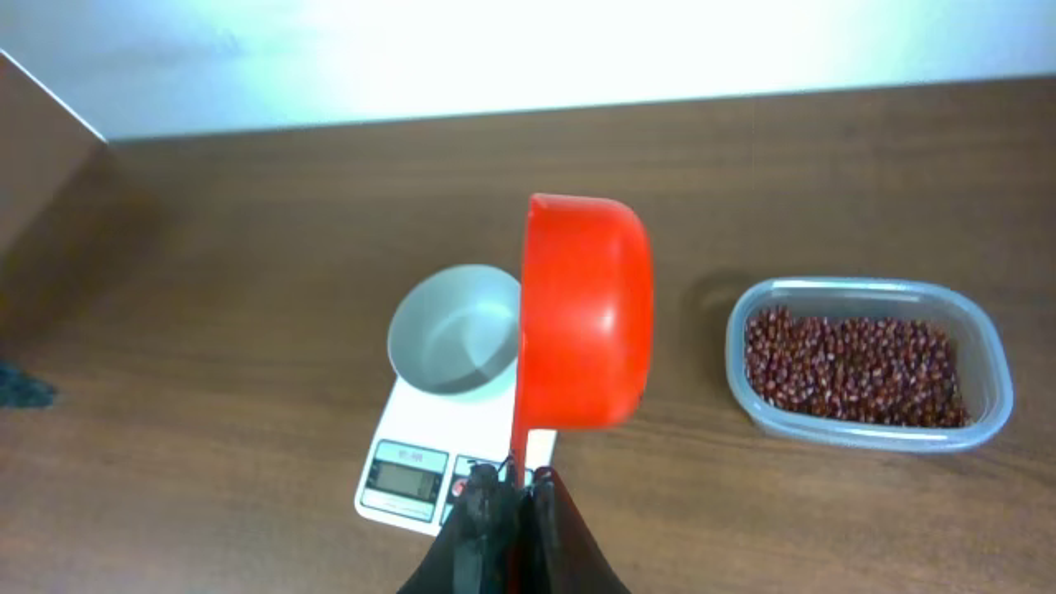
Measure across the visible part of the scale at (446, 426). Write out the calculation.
Real span ≈ 21.9 cm
Edges: (420, 532), (475, 266)
Apparent span = sqrt((475 - 420)^2 + (532 - 266)^2) = 272 px
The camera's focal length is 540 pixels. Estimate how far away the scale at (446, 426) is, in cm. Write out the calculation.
Depth = focal length * real span / apparent span = 540 * 21.9 / 272 = 43.5 cm
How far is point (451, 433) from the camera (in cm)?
44.6
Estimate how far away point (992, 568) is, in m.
0.335
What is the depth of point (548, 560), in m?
0.062
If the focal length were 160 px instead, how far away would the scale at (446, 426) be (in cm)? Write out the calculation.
Depth = focal length * real span / apparent span = 160 * 21.9 / 272 = 12.9 cm
